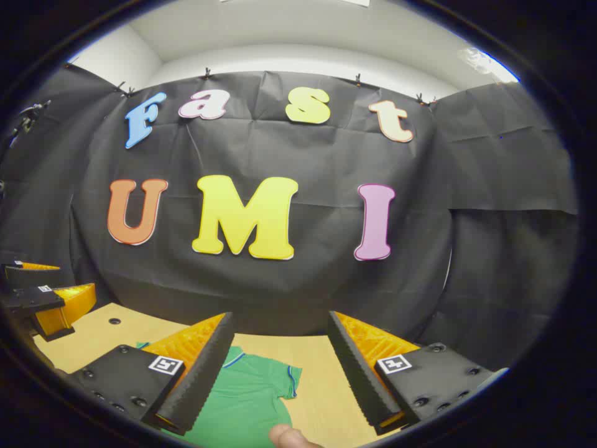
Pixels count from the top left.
[request] Find the difference in distance from the camera, pixel [447, 208] versus the table located at [315, 373].
A) 142.9 cm B) 68.4 cm C) 32.8 cm D) 15.7 cm
[reply] C
[request] Compute the depth of pixel [278, 314] in camera coordinates.
A) 104.2 cm B) 41.9 cm C) 66.1 cm D) 26.5 cm
[reply] C
[request] What's the depth of pixel [302, 264] in this frame?
A) 121.0 cm B) 67.3 cm C) 37.5 cm
[reply] B
[request] Pixel [152, 279] to pixel [302, 264], how far?
A) 97.4 cm B) 58.2 cm
[reply] B
[request] Pixel [431, 269] closer than 33 cm to the lens?
A) Yes B) No
[reply] B
